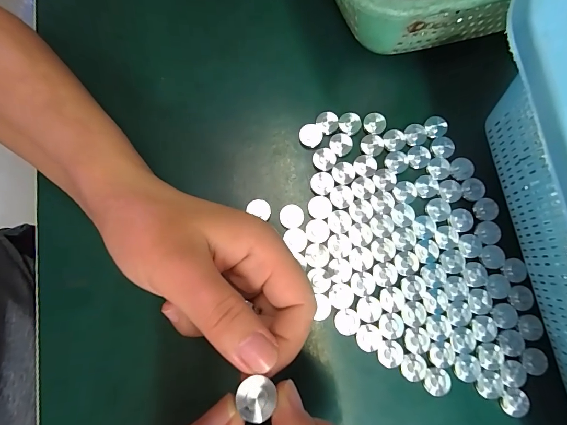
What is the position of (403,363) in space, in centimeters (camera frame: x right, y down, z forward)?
(7.2, 9.0, 19.9)

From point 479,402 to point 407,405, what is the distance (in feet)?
0.141

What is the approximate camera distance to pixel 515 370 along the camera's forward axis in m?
0.197

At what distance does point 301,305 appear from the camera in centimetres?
14.3

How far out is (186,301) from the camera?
0.408ft

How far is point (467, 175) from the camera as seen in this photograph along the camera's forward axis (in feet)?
0.728

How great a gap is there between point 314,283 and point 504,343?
120 millimetres

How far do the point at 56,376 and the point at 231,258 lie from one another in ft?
0.507

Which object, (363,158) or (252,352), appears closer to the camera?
(252,352)

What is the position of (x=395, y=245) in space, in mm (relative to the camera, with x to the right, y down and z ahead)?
(72, 21, 214)

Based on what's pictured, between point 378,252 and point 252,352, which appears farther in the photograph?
point 378,252

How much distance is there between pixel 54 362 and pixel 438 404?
0.231 meters

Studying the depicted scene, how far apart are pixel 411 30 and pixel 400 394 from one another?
0.219m

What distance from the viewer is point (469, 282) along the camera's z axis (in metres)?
0.208

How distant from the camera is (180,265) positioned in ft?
0.408

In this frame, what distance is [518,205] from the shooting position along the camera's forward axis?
207mm

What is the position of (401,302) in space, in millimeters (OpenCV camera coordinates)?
(73, 55, 206)

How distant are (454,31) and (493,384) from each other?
0.218 m

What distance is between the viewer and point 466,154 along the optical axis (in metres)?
0.224

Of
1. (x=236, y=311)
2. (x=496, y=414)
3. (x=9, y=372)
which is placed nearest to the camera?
(x=236, y=311)

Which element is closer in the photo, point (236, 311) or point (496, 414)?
point (236, 311)

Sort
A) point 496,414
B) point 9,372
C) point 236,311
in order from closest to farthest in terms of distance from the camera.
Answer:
1. point 236,311
2. point 496,414
3. point 9,372

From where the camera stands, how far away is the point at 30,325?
265 millimetres
